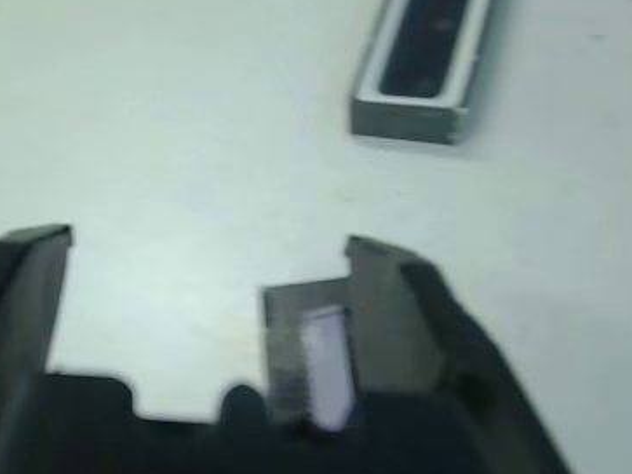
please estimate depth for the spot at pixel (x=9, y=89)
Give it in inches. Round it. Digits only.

13

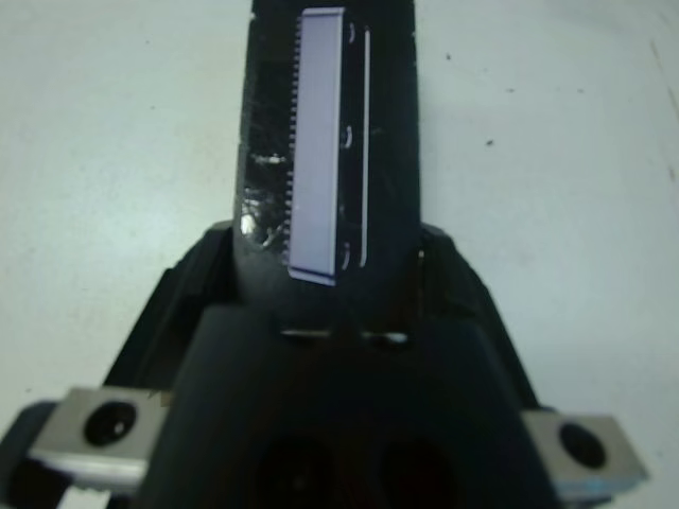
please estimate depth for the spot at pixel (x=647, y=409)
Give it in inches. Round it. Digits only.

5

